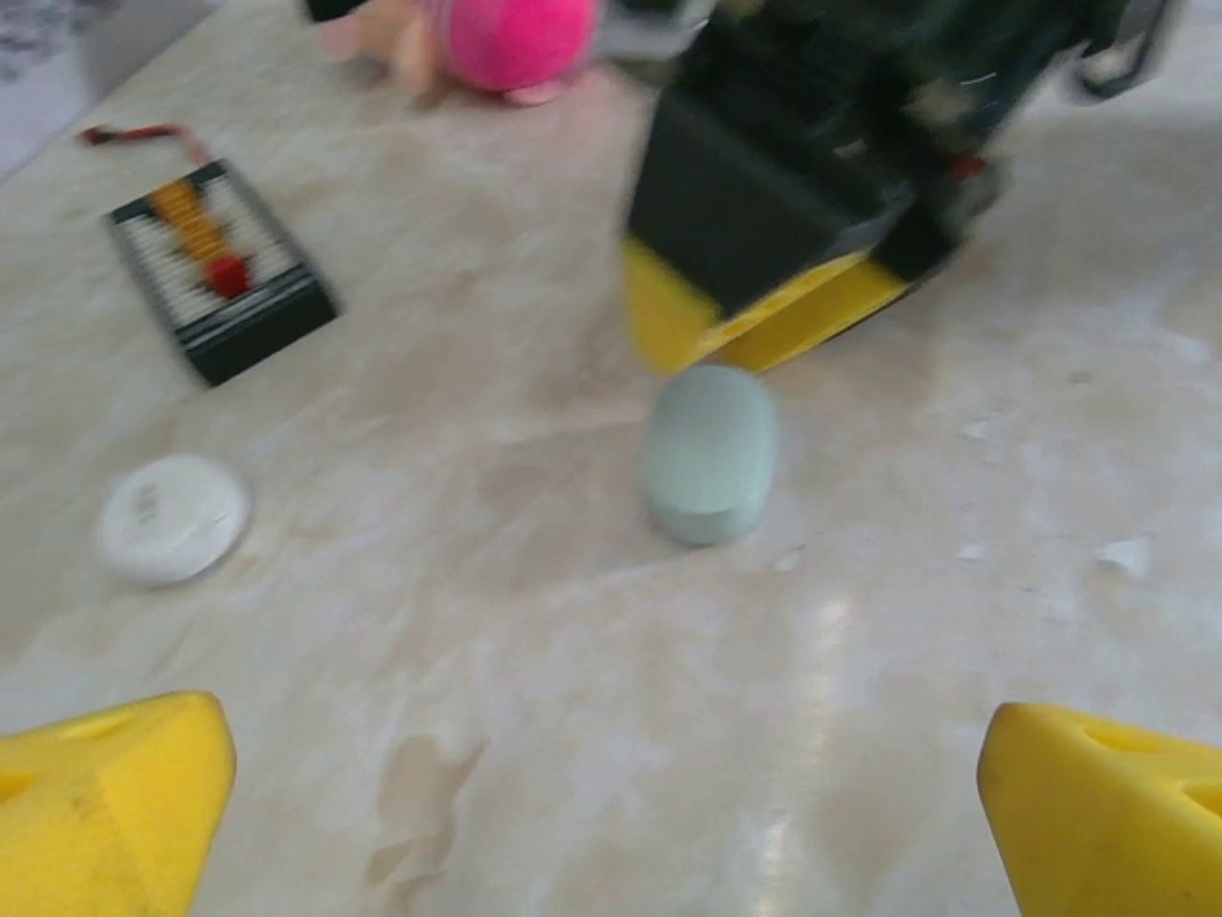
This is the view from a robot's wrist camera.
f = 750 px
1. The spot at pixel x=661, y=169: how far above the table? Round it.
11 cm
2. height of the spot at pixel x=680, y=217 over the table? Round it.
10 cm
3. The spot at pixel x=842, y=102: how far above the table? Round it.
12 cm
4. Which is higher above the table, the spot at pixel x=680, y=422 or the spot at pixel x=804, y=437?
the spot at pixel x=680, y=422
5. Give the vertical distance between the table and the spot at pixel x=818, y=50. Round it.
13 cm
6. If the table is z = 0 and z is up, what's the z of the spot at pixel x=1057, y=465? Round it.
0 cm
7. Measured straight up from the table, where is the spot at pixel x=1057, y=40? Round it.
11 cm
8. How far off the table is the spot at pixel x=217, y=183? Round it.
2 cm
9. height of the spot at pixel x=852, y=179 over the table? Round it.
11 cm
